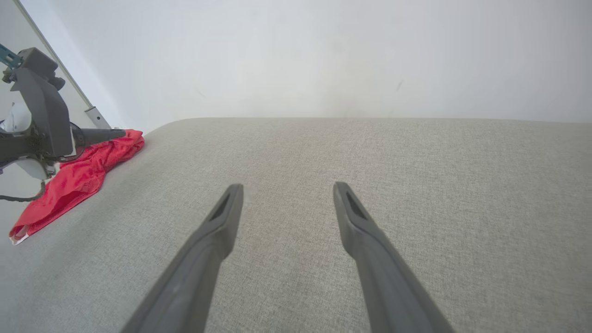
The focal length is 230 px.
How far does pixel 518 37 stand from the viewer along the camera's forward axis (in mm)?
335

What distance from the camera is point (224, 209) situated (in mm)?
94

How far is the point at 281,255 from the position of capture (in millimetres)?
196

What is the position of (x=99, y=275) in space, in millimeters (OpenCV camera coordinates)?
(-209, 99, 232)

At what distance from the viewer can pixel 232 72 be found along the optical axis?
59.8cm

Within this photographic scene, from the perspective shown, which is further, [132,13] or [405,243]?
[132,13]

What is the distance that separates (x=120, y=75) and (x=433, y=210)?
1052mm

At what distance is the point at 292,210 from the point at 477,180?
179mm

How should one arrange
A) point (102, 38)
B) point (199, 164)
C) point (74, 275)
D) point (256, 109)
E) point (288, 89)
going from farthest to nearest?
point (102, 38), point (256, 109), point (288, 89), point (199, 164), point (74, 275)

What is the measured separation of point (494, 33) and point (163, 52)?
0.787 m

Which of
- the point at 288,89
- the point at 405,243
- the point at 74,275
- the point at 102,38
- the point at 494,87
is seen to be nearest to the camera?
the point at 405,243

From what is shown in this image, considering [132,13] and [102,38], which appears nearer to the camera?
[132,13]

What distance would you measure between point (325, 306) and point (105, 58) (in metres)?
1.072

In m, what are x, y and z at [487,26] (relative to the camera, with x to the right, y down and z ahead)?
(0.303, -0.249, 0.344)

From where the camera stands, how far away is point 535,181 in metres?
0.195

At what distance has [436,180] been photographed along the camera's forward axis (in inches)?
8.67

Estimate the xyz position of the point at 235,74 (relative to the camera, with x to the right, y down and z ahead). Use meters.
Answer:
(-0.163, -0.290, 0.599)

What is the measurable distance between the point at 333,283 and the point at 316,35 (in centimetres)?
47.4

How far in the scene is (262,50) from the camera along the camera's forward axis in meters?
0.527

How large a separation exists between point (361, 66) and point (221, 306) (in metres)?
0.479

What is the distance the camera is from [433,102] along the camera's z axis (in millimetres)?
448

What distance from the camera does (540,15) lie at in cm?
30.8
